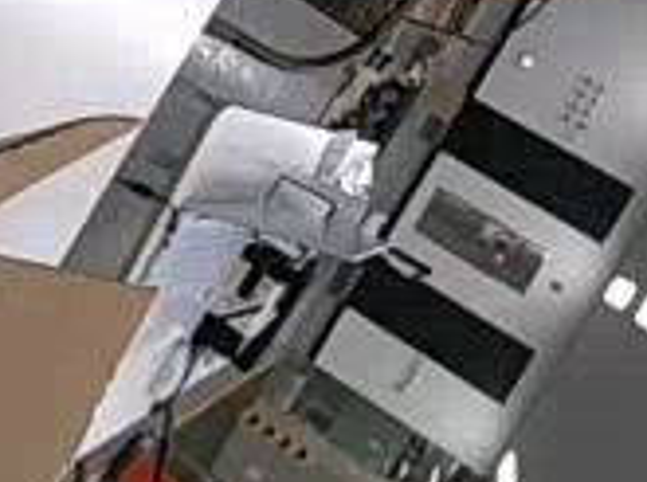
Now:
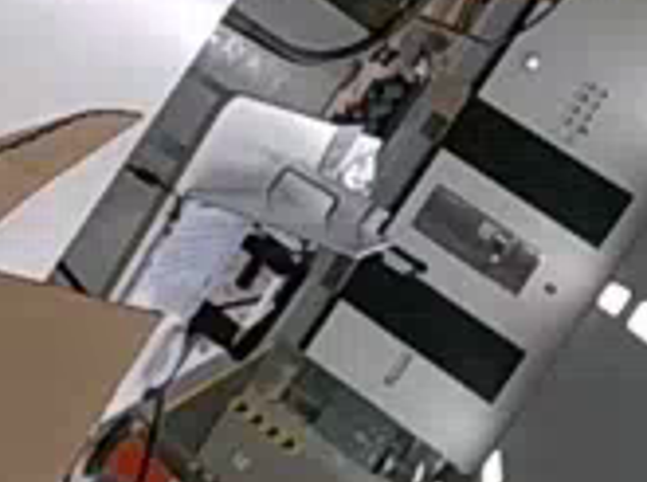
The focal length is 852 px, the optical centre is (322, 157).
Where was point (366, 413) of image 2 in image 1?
[378, 420]
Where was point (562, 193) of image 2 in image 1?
[563, 191]
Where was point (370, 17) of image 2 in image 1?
[358, 22]
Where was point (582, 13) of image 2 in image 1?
[573, 9]
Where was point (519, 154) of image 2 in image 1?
[518, 153]
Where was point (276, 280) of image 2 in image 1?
[277, 288]
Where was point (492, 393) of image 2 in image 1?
[503, 394]
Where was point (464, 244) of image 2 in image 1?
[467, 245]
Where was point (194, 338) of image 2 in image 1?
[198, 350]
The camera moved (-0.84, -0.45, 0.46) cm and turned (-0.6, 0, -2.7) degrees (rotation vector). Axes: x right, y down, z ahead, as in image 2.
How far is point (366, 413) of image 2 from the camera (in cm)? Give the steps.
In image 1: (378, 420)
Lens distortion: small
With the camera's turn undone = (378, 420) rotated by (0.6, 0, 2.7) degrees = (366, 413)
Disparity in x = 366 - 366 = 0 px, too small to triangulate
Depth: about 973.1 cm
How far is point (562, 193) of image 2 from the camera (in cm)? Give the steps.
In image 1: (563, 191)
Lens distortion: small
With the camera's turn undone = (563, 191) rotated by (0.6, 0, 2.7) degrees = (561, 193)
Disparity in x = 561 - 562 = -1 px, too small to triangulate
Depth: about 956.6 cm
